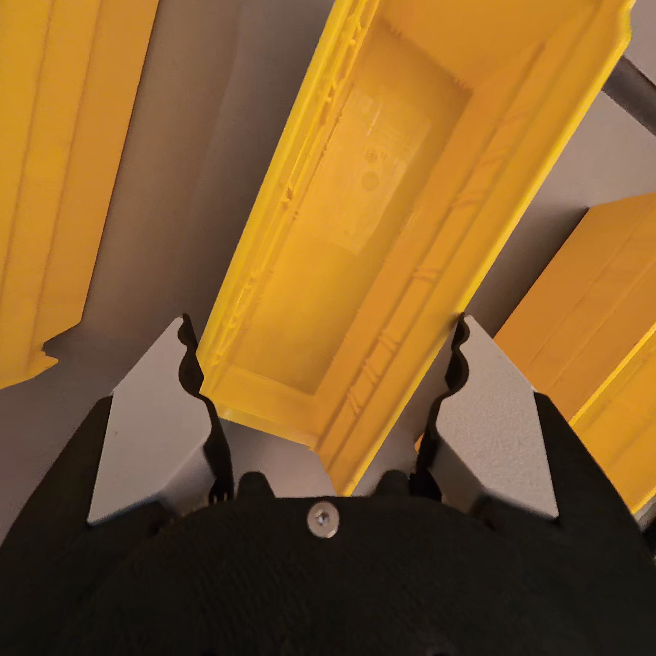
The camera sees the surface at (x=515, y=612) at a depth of 4.0 centimetres.
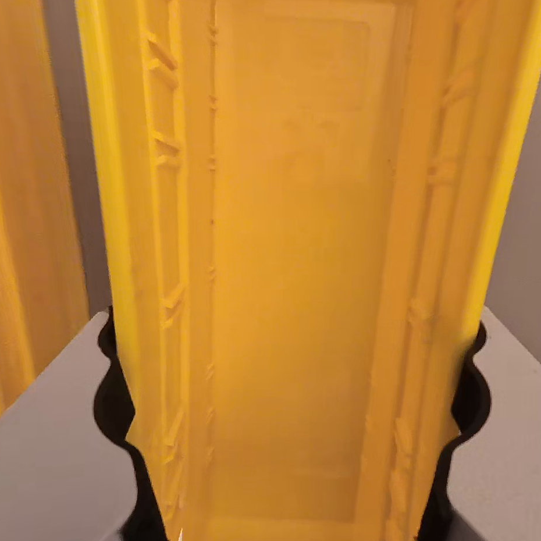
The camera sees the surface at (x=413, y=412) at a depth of 15.3 centimetres.
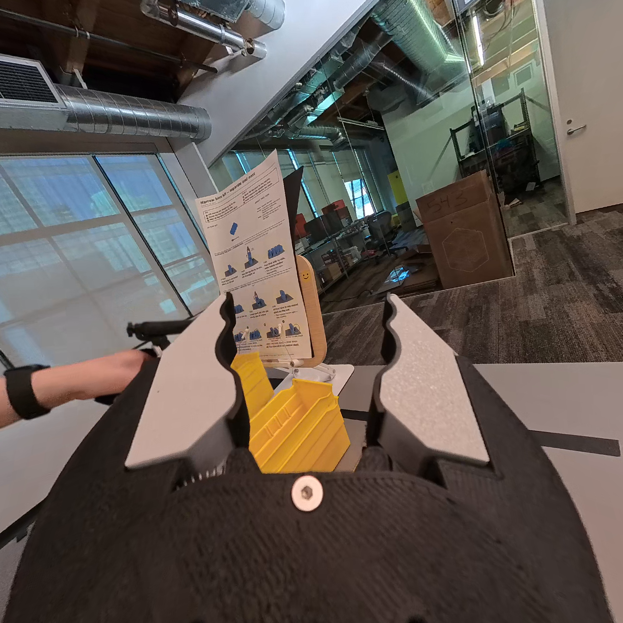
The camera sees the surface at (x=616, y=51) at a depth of 232.2 centimetres.
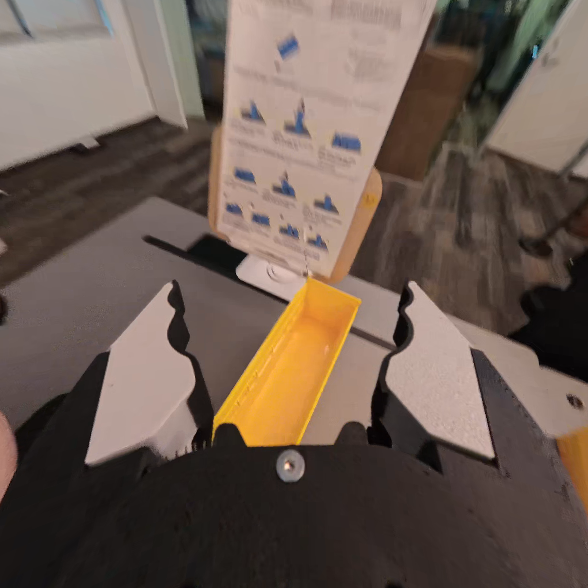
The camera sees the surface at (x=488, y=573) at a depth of 3.8 centimetres.
